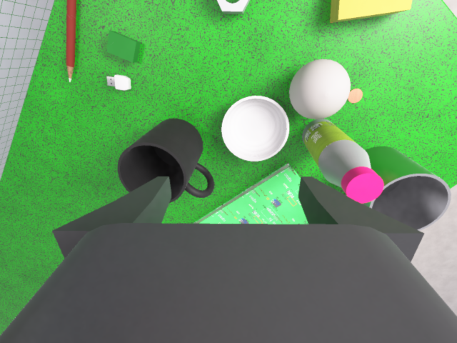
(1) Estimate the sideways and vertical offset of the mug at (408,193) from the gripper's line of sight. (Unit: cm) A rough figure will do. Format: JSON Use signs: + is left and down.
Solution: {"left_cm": -25, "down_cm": 12}
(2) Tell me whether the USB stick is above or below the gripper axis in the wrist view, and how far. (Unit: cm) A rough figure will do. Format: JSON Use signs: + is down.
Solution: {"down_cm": -3}
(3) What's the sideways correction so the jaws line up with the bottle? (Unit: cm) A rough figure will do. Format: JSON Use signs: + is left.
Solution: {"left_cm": -10}
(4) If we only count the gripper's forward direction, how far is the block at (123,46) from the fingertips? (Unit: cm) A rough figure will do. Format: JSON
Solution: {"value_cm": 22}
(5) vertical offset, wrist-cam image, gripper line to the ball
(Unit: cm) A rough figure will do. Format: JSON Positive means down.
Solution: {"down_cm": -3}
